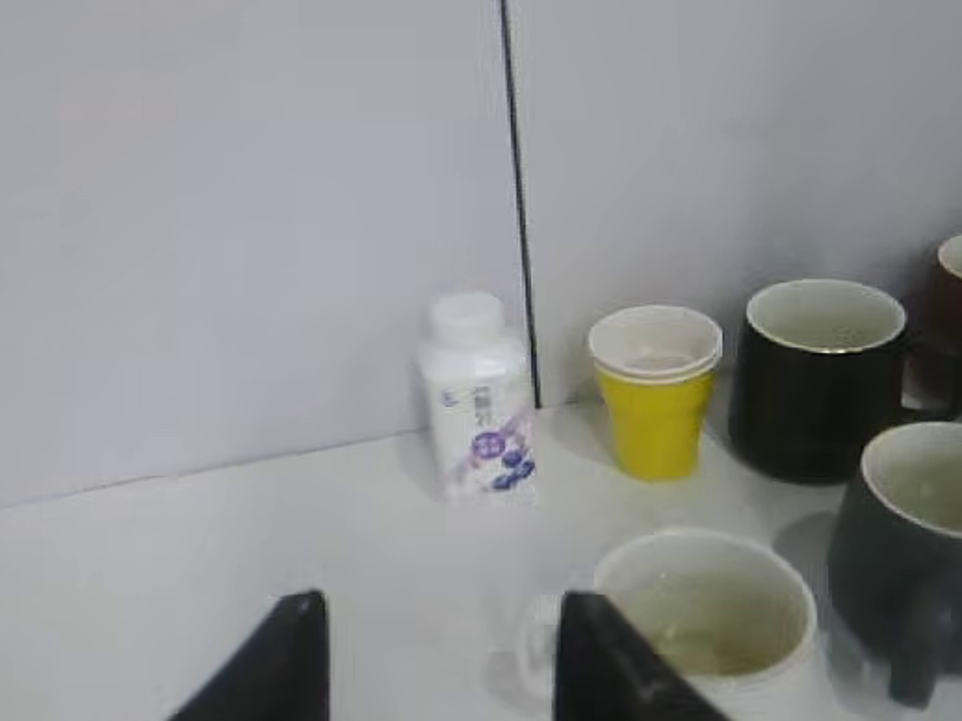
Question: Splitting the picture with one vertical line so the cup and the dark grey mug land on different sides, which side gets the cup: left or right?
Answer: left

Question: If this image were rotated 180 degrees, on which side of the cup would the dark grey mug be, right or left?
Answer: left

